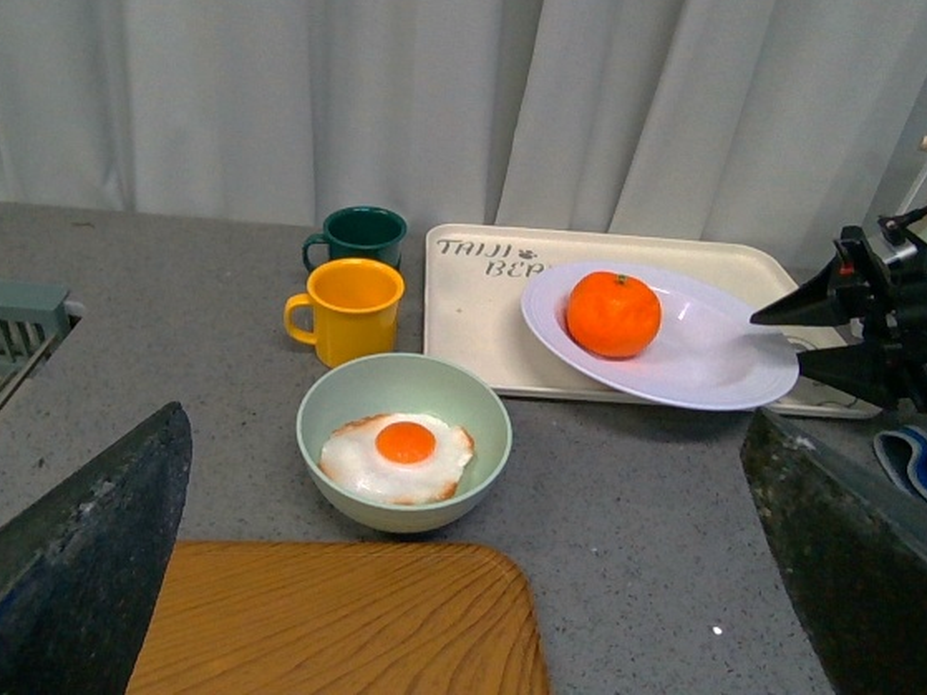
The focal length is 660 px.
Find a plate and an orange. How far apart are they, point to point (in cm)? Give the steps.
Plate: at (708, 362), depth ≈ 56.9 cm
Orange: at (612, 309), depth ≈ 52.8 cm
Offset across the image ≈ 10.7 cm
Depth offset = 56.9 - 52.8 = 4.1 cm
Total distance = √(offset across the image² + depth offset²) = √(10.7² + 4.1²) = 11.5 cm
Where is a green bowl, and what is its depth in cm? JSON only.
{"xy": [395, 380], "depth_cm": 46.7}
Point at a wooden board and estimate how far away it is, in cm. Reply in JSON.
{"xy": [259, 619], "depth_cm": 34.3}
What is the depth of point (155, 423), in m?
0.090
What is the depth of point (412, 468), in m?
0.420
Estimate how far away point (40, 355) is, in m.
0.590
